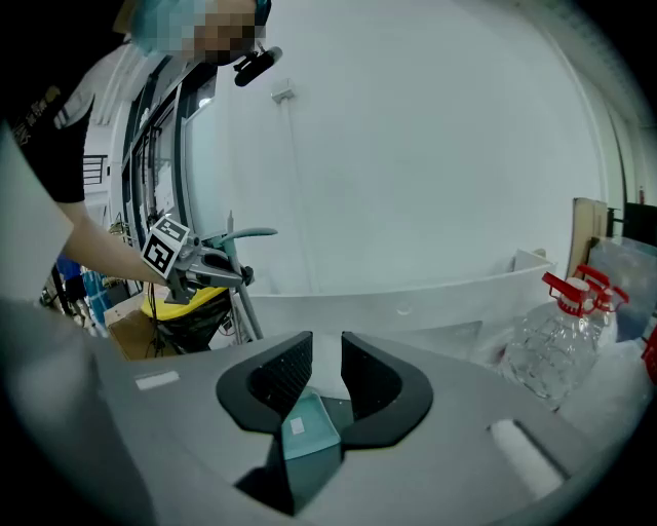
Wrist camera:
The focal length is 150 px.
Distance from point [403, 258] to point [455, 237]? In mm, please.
roughly 194 millimeters

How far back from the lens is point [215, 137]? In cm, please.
54 centimeters, roughly.

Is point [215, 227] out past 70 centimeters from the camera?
Yes

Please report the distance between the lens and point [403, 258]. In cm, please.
Close to 50 centimeters.

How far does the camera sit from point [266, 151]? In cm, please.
Looks like 51 centimeters.

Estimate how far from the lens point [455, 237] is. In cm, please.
Approximately 44 centimeters.

